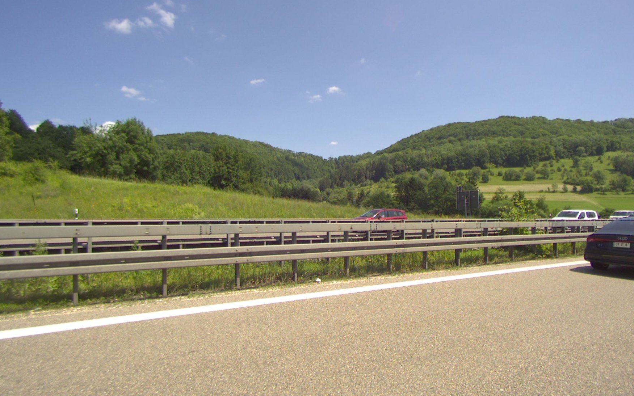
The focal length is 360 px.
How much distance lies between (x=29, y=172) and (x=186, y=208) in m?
11.6

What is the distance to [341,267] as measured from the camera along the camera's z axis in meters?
8.37

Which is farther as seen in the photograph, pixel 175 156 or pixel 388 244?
pixel 175 156

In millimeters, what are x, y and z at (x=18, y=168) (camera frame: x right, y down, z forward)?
(-22569, -2145, 26689)

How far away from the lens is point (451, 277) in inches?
301

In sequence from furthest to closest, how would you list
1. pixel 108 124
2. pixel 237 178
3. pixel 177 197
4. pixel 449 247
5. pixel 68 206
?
pixel 237 178
pixel 108 124
pixel 177 197
pixel 68 206
pixel 449 247

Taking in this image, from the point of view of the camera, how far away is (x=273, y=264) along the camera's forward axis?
7.95m

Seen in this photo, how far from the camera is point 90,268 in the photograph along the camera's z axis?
543cm

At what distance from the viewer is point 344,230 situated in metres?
8.39

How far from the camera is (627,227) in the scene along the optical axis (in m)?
8.33

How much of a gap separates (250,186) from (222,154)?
8.62 meters

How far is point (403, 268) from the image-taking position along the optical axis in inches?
360

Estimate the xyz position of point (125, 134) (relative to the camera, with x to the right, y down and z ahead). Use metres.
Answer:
(-27.50, -8.76, 51.06)

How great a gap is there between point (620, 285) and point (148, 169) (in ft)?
181

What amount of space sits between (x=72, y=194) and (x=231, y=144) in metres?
40.4

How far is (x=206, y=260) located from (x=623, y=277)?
8.96m

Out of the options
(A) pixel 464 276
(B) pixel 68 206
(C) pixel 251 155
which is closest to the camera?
(A) pixel 464 276

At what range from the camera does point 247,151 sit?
253 feet

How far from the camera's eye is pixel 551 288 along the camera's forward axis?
6775mm

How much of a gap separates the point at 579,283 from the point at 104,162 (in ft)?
173

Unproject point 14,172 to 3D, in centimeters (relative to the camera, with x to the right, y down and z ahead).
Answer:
(-2291, -185, 2672)

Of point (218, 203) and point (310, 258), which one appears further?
point (218, 203)

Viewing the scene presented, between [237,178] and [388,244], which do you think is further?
[237,178]
